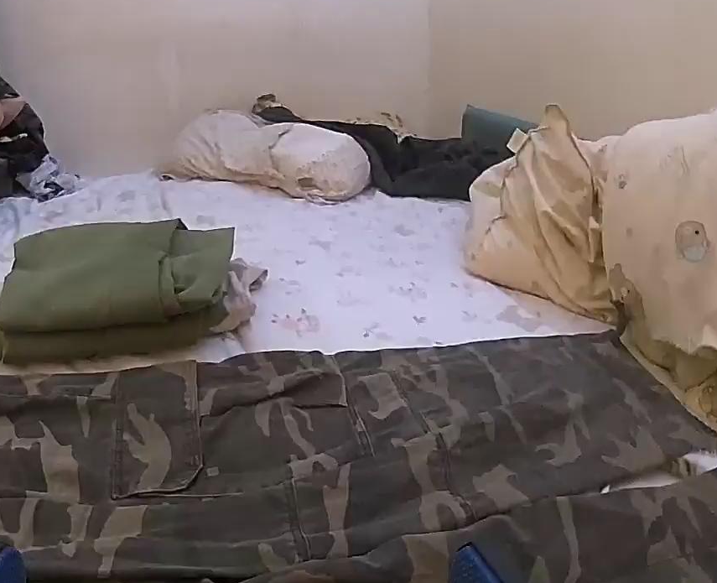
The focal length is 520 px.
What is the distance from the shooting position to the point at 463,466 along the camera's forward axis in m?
0.403

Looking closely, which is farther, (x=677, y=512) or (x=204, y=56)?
(x=204, y=56)

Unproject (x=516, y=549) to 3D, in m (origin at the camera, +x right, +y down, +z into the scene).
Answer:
(0.120, 0.172, 0.320)

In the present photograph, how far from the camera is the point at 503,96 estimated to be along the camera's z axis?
1.511m

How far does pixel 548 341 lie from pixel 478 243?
235 millimetres

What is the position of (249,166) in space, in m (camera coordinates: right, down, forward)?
(-0.262, -0.322, 1.267)

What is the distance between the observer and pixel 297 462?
15.88 inches

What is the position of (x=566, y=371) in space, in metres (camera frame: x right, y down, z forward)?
(0.250, 0.082, 0.574)

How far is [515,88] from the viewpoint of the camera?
1.458 m

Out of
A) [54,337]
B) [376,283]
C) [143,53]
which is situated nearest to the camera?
[54,337]

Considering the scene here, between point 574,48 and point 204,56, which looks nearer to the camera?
point 574,48

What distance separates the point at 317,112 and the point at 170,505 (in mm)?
1576

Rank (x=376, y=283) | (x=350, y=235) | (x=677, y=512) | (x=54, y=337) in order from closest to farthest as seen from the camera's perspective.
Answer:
(x=677, y=512), (x=54, y=337), (x=376, y=283), (x=350, y=235)

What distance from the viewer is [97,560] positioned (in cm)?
25.4

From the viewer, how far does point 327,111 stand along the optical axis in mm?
1723

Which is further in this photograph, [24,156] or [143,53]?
[143,53]

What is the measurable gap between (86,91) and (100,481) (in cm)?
141.8

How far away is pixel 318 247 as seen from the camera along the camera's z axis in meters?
0.877

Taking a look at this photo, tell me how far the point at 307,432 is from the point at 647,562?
313 mm

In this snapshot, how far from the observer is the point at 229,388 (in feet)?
1.540

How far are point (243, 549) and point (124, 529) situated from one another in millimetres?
93

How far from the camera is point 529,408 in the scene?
0.481 m

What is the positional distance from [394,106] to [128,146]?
93.3 cm
